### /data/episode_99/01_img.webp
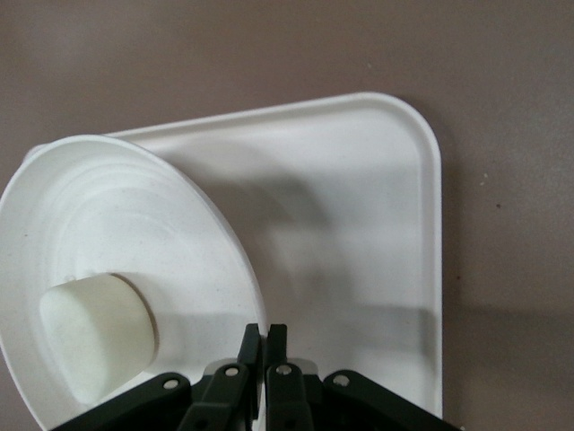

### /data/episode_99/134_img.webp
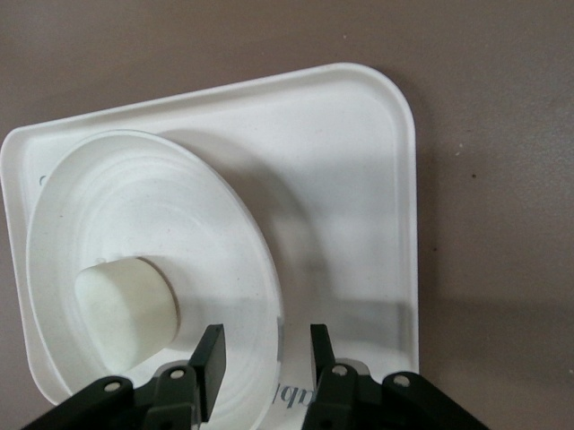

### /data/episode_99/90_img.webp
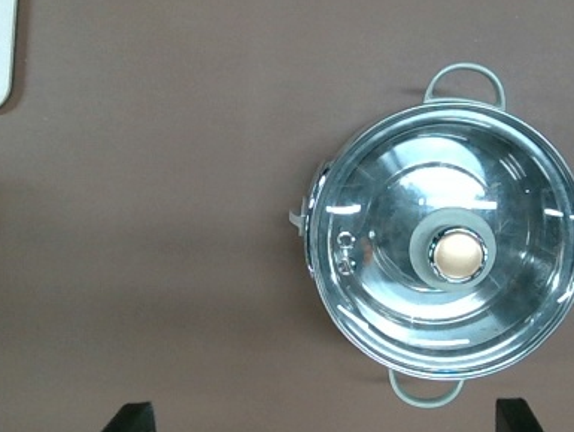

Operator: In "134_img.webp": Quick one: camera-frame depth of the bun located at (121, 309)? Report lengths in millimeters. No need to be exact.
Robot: Depth: 190 mm.
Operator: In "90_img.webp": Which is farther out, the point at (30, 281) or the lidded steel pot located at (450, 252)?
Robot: The point at (30, 281) lies farther out.
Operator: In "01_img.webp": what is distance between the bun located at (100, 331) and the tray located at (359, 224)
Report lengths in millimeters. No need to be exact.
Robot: approx 140 mm
